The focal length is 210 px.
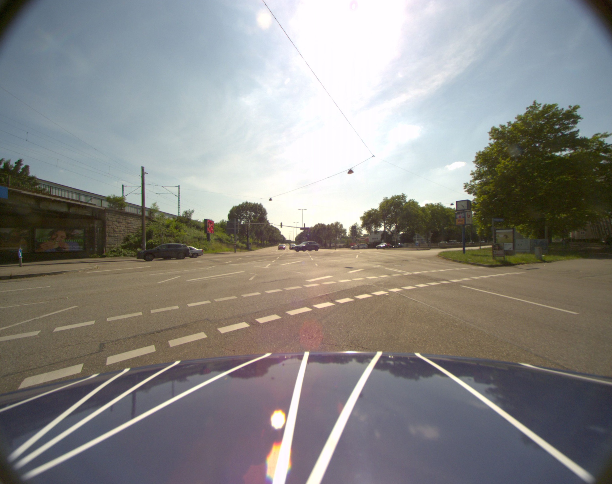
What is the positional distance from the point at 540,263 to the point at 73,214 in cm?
4481

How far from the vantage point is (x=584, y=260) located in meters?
14.4

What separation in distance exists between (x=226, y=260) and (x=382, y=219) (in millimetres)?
70797

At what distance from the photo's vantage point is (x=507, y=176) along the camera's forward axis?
84.8 feet

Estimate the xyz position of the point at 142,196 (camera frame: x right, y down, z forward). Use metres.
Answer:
(-21.11, -6.19, 27.59)

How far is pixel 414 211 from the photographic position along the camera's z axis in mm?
67240

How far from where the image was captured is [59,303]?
618cm

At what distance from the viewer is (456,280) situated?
9.12 m

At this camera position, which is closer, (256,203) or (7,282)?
(7,282)

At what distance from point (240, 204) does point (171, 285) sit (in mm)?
50912

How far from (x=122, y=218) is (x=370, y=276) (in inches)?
1382

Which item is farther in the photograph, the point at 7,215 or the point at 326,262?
the point at 7,215

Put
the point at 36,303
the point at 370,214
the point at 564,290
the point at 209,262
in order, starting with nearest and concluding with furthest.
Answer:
the point at 36,303 < the point at 564,290 < the point at 209,262 < the point at 370,214

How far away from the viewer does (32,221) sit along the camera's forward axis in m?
22.8

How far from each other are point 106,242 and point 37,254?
5547 millimetres

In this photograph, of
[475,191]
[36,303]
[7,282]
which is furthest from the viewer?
[475,191]

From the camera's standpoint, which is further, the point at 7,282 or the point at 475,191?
the point at 475,191

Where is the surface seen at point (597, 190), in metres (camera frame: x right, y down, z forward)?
(28.14, -5.20, 20.81)

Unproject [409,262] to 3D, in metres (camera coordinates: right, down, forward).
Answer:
(7.60, 1.38, 16.02)

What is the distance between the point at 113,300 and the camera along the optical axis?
6.36m

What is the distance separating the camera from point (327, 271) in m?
11.5

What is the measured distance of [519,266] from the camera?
43.5 ft

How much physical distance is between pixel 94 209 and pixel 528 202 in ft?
170
